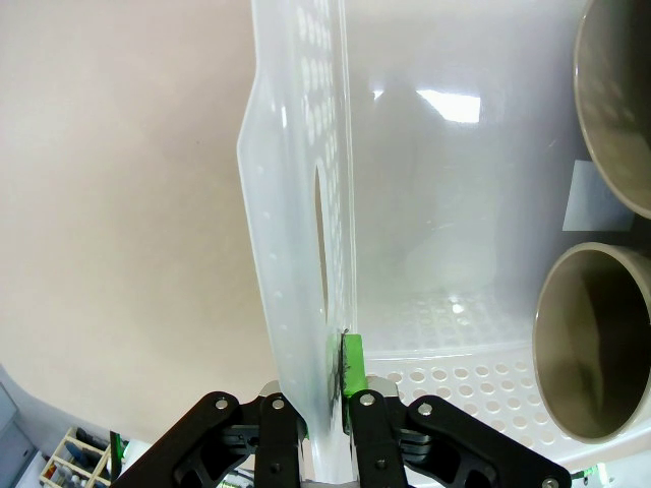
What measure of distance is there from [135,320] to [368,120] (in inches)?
8.05

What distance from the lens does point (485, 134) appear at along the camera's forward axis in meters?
0.156

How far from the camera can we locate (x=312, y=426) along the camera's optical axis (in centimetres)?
10.1

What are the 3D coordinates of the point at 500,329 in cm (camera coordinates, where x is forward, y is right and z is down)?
(20.8, 10.9, 5.1)

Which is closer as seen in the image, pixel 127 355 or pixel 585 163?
pixel 585 163

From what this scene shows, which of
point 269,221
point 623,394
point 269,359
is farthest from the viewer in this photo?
point 269,359

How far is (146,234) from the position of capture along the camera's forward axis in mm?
198

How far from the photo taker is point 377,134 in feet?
0.524

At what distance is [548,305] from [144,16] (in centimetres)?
25.5

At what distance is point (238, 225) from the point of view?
187 millimetres

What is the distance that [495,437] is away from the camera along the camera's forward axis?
0.269ft

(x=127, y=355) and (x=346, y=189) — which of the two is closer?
(x=346, y=189)

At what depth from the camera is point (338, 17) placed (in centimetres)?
13.6

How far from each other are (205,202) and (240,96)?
0.192 ft

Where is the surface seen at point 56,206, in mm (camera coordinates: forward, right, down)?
(199, -179, -28)

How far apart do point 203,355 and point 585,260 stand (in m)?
0.245

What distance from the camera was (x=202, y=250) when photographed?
0.650 feet

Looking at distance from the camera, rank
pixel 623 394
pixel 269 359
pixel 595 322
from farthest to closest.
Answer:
pixel 269 359
pixel 595 322
pixel 623 394

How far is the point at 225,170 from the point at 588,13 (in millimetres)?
192

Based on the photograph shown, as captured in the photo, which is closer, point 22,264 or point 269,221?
point 269,221

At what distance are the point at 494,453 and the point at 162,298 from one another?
20.8cm

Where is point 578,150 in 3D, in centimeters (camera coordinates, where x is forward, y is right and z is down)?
(15.4, 13.1, -5.0)

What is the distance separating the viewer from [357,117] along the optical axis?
0.514 feet
